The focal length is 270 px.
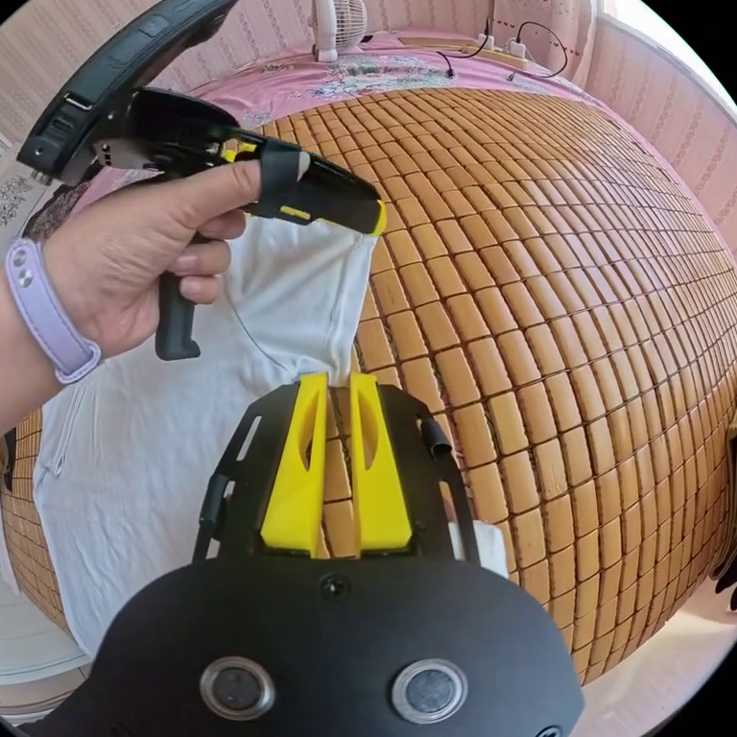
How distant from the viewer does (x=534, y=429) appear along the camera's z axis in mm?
159

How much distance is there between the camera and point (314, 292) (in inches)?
8.01

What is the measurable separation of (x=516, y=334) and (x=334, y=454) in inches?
5.96

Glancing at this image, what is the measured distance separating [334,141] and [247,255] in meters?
0.21

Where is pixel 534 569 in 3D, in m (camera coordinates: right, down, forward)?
(0.116, 0.131, 0.132)

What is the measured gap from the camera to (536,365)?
0.566 feet

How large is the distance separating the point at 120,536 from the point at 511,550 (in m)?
0.33

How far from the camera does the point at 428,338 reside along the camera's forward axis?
0.19m

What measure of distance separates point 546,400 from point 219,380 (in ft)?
0.79

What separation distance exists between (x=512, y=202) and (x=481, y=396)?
0.20m

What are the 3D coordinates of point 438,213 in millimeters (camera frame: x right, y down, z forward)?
(66, -140, 220)

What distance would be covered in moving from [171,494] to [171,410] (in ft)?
0.24

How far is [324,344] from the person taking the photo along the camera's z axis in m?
0.19

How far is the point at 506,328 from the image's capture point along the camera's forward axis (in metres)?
0.18

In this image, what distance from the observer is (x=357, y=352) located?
0.616 feet

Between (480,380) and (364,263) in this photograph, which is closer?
(480,380)

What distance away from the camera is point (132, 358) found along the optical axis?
0.21 meters

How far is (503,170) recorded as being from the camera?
9.16 inches

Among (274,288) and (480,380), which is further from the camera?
(274,288)

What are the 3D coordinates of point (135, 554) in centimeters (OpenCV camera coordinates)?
(-20.7, 17.2, 14.9)

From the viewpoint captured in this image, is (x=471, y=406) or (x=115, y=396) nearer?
(x=471, y=406)
